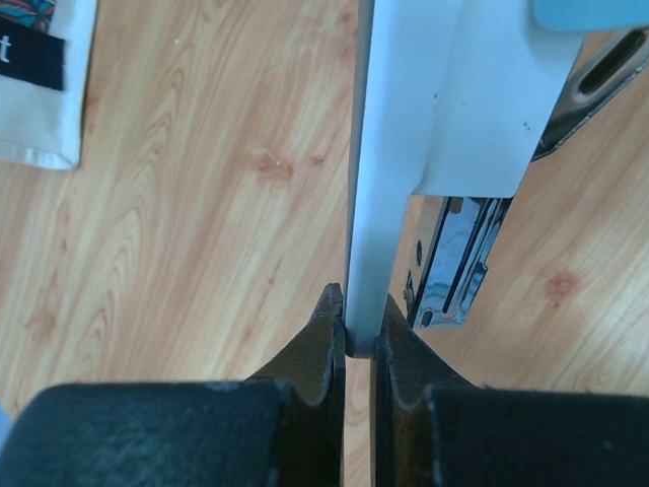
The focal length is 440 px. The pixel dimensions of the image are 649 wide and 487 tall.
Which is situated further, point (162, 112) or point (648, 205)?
point (162, 112)

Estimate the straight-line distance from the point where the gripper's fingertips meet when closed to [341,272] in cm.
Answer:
9.4

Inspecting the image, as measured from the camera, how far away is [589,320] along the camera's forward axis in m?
0.181

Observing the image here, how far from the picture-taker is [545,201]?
0.189m

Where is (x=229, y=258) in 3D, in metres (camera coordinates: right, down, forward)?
(-0.059, 0.009, 0.284)

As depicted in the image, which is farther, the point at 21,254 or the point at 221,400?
the point at 21,254

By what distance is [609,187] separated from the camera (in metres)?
0.176

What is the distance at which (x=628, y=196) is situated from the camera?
0.566ft

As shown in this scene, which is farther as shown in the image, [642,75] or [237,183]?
[237,183]

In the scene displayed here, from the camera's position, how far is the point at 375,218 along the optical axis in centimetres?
8.4

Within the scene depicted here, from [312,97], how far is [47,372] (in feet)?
1.066

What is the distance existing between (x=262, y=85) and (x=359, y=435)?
216 mm

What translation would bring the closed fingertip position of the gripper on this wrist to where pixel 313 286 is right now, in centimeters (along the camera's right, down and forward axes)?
(-1.8, 0.6, 10.4)

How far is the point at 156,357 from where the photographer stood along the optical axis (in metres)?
0.320

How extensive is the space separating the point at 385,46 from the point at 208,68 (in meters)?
0.257

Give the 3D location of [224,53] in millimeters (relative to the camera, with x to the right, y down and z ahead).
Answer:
(-62, -119, 282)

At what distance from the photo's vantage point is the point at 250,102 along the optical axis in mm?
272

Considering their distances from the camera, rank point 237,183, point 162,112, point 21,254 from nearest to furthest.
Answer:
point 237,183, point 162,112, point 21,254

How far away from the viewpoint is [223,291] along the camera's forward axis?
287mm

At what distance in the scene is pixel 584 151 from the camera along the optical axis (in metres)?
0.181

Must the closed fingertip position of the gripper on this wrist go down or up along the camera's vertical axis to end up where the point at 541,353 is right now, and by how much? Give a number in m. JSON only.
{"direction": "down", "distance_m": 0.032}

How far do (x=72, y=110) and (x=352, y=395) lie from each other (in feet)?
1.192

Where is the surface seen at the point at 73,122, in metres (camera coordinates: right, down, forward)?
(-0.189, -0.092, 0.349)

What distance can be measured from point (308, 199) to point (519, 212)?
11.5 cm

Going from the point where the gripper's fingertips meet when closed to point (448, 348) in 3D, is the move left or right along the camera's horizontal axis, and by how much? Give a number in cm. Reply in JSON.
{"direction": "right", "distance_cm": 4.9}

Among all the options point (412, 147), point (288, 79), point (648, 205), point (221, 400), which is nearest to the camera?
point (221, 400)

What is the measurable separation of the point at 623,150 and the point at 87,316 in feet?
1.222
